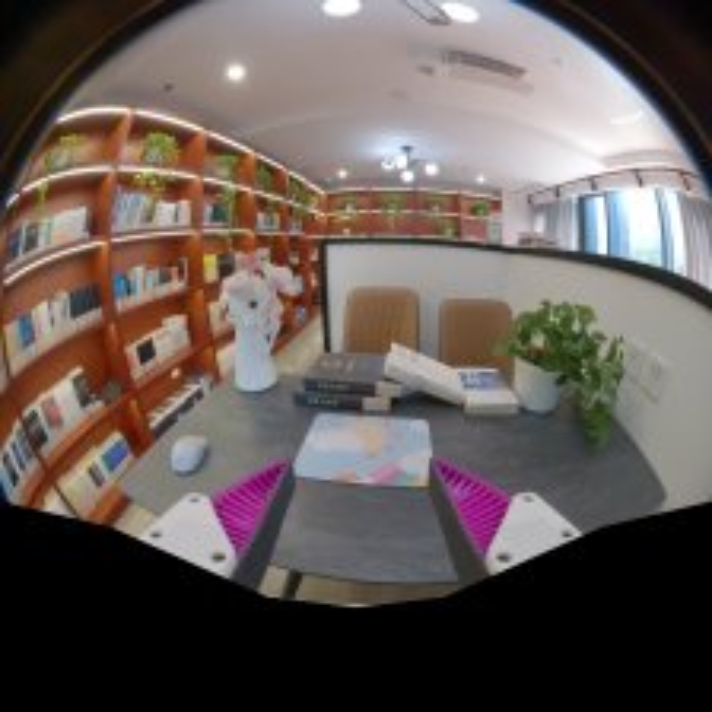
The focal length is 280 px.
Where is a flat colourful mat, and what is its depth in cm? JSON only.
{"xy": [360, 449], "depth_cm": 51.4}
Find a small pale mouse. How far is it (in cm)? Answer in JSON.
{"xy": [189, 456], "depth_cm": 44.0}
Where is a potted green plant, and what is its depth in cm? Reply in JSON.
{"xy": [573, 357], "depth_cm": 46.5}
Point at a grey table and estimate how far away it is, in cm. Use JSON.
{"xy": [357, 526], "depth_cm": 35.2}
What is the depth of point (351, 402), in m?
0.650
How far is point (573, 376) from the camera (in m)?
0.481
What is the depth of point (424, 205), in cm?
420.6
